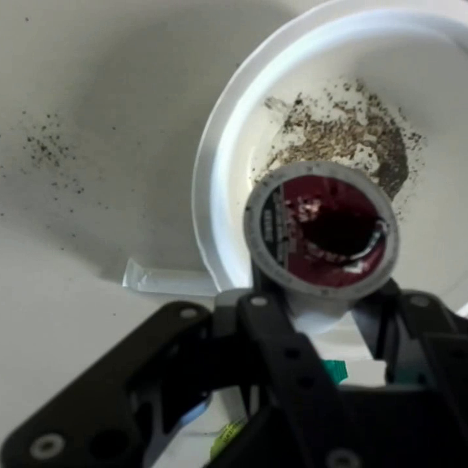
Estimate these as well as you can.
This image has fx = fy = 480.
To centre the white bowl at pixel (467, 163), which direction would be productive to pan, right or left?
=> right
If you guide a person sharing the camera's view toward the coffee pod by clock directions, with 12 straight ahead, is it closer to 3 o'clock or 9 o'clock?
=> 3 o'clock
